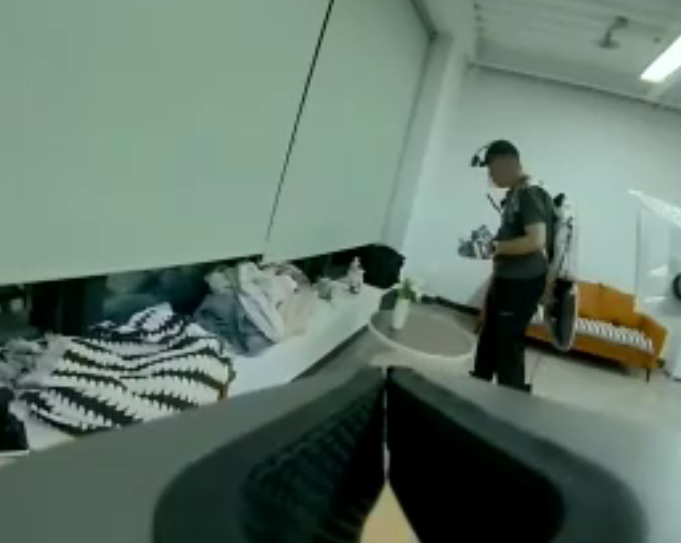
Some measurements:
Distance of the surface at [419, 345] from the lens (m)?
2.155 metres

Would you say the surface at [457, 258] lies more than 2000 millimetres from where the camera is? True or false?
true

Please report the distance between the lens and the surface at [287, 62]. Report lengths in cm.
150.0 centimetres

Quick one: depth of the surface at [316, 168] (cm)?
205.3 centimetres

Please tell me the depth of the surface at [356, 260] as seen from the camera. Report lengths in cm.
300.1 centimetres

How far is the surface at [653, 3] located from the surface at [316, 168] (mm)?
2669 millimetres

